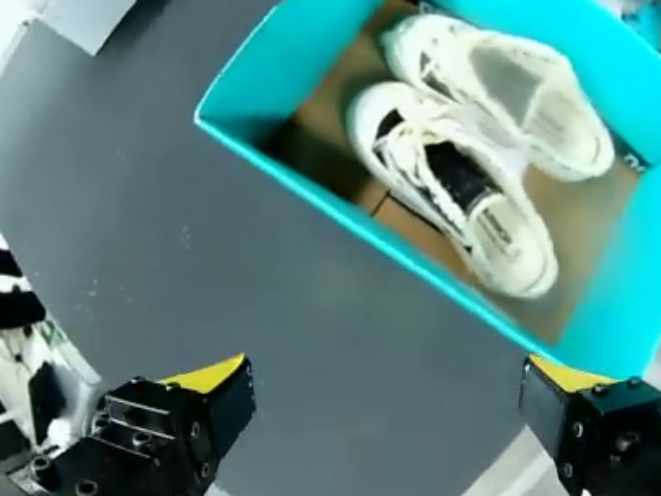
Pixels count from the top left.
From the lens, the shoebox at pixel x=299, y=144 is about 0.388 m away.
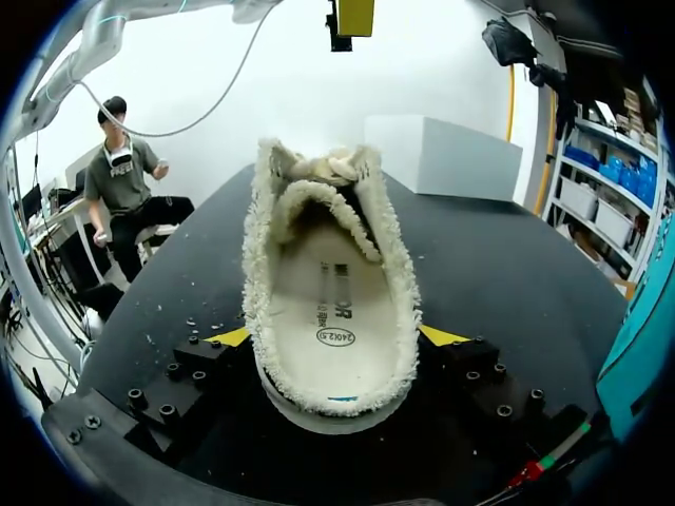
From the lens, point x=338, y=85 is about 1.216 m away.
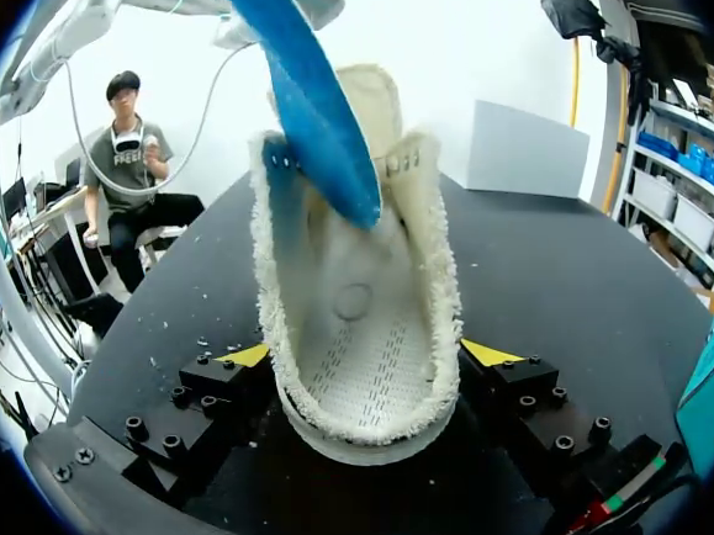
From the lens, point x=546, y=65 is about 1.020 m away.
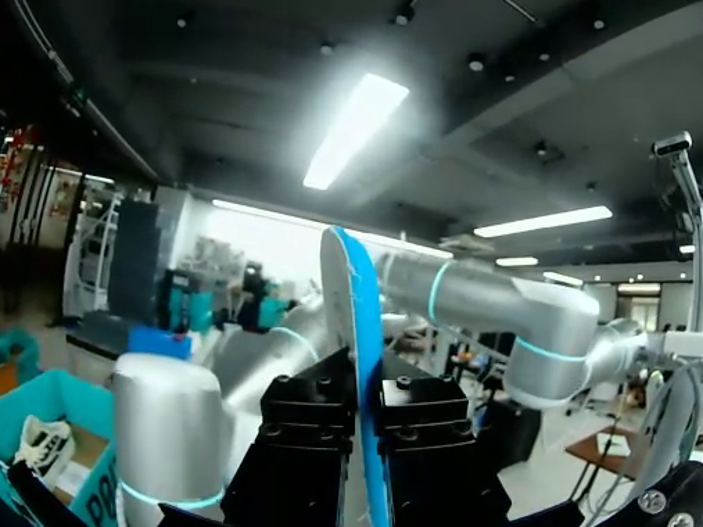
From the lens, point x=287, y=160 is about 4.027 m away.
